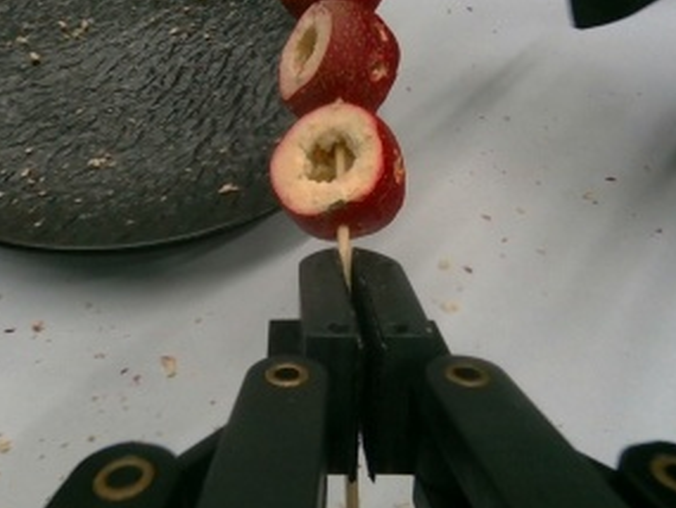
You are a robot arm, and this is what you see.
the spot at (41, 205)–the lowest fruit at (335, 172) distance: 127 mm
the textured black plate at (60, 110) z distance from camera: 211 mm
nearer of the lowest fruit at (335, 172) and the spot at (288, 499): The spot at (288, 499)
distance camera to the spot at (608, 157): 259 mm
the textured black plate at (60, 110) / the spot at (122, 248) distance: 95 mm
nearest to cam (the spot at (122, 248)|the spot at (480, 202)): The spot at (122, 248)
